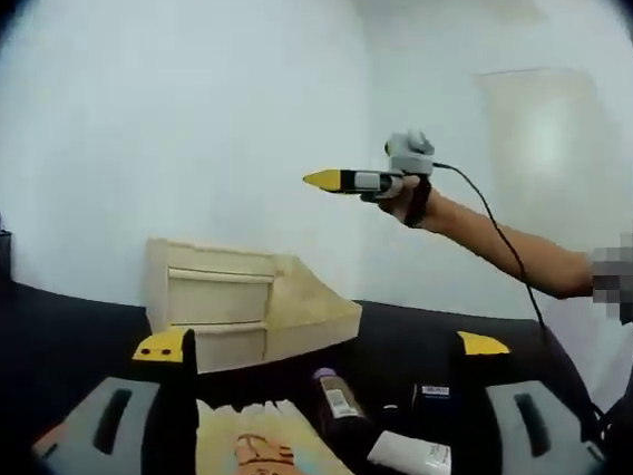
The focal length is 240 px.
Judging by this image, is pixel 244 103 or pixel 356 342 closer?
pixel 356 342

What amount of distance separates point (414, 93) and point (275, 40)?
1.995 ft

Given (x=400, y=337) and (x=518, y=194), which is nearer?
(x=400, y=337)

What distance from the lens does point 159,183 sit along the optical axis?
40.0 cm

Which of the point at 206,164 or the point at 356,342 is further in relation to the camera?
the point at 206,164

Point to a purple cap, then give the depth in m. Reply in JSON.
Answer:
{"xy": [323, 374], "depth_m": 0.216}

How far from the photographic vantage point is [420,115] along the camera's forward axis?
2.592 ft

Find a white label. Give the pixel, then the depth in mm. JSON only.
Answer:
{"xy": [435, 391], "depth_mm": 167}

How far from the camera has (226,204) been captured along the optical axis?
0.520 metres

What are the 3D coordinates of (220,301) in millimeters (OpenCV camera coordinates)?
(-104, 70, 234)

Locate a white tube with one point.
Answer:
(408, 458)

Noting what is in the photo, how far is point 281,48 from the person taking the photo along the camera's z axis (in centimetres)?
60.3

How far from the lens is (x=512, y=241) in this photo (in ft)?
0.939

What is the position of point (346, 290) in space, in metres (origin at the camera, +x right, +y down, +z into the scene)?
(0.108, 0.196, 0.853)

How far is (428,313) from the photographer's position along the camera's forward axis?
2.124ft

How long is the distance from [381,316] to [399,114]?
79.6 centimetres

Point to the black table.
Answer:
(62, 340)

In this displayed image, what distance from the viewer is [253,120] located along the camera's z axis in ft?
1.835

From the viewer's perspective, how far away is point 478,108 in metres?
0.622

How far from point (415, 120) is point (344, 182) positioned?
2.382 feet

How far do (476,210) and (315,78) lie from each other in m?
0.725
